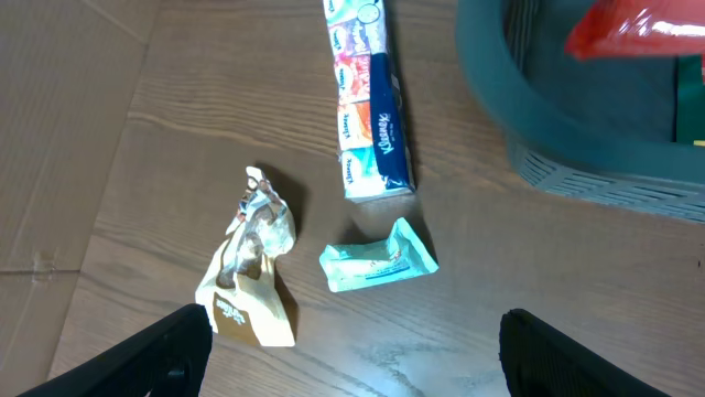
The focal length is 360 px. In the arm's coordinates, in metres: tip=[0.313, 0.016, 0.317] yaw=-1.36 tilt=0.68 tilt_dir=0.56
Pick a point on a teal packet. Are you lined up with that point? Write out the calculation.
Teal packet: at (360, 266)
Where the gripper would land if it went straight down: (430, 276)
Gap right in the image ≈ -0.070 m
Gap up in the image ≈ 0.012 m
Image right, in the arm's axes = (cos(yaw), sin(yaw)) = (cos(-1.36), sin(-1.36)) = (0.209, -0.978)
Image up, in the arm's axes = (-sin(yaw), cos(yaw)) = (0.978, 0.209)
Move = gap right * image right + gap up * image up = -0.070 * (0.209, -0.978) + 0.012 * (0.978, 0.209) = (-0.003, 0.071) m
New position = tip + move = (0.313, 0.016) + (-0.003, 0.071) = (0.310, 0.087) m
Length of the move = sqrt((-0.003)^2 + 0.071^2) = 0.071 m
Lined up (within 0.02 m)? 0.071 >= 0.02, so no
